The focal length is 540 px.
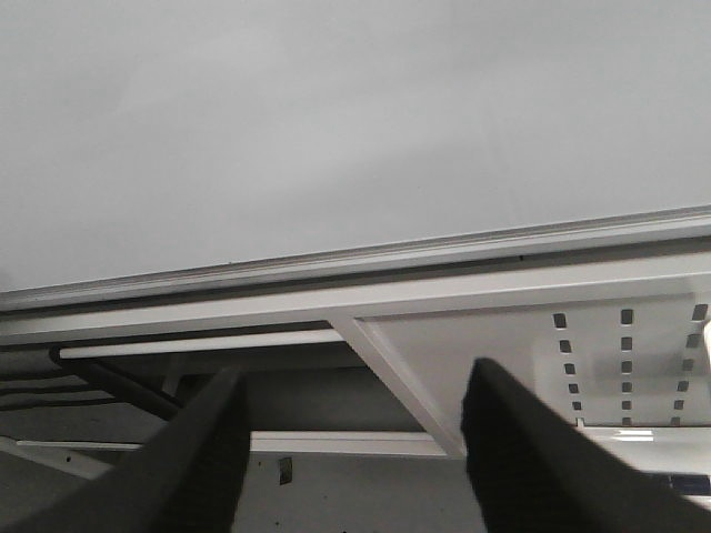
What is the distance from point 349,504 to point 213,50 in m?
1.059

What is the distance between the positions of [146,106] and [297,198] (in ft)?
0.264

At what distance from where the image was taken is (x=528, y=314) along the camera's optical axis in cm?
35.7

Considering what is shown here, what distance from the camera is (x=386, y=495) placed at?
3.517 ft

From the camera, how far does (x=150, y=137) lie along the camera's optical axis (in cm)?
25.1

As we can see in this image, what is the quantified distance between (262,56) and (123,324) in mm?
289

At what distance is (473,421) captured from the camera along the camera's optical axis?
4.23 inches

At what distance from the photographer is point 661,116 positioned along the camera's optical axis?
21.0 cm

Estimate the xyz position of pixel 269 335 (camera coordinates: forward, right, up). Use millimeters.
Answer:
(432, -72, -64)

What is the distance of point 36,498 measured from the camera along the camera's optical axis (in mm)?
1104

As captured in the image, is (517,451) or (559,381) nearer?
(517,451)

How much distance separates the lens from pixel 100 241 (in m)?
0.330

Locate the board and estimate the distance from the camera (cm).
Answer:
[333,123], 23.2 cm

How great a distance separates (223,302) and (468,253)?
189 millimetres

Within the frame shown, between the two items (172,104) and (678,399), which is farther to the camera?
(678,399)

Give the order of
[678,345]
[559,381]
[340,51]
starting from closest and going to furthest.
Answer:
[340,51], [678,345], [559,381]

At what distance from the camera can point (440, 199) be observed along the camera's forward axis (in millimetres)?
265

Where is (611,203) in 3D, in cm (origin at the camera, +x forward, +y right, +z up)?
(25.3, 11.6, 2.4)
